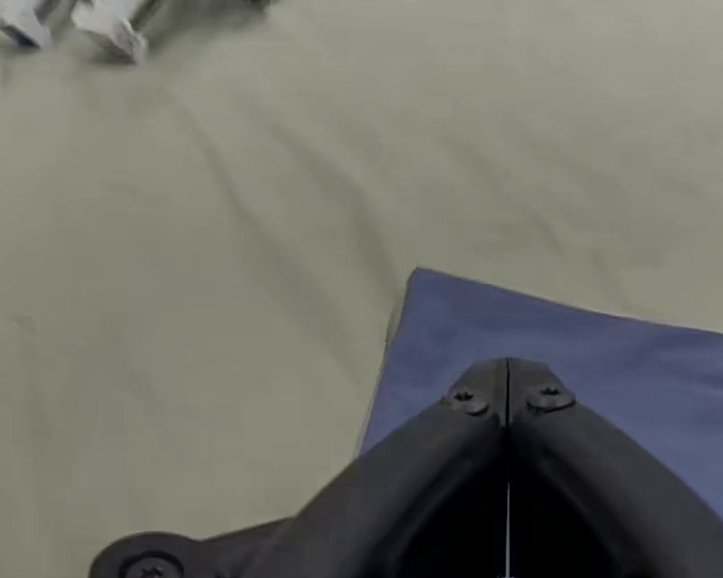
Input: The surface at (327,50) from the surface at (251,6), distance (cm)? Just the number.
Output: 15
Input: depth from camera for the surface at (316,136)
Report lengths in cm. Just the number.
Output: 34
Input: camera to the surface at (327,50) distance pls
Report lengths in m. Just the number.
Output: 0.41
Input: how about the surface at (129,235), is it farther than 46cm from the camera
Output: No.
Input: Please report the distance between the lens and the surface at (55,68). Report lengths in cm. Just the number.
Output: 43
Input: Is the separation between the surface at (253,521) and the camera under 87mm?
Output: No.
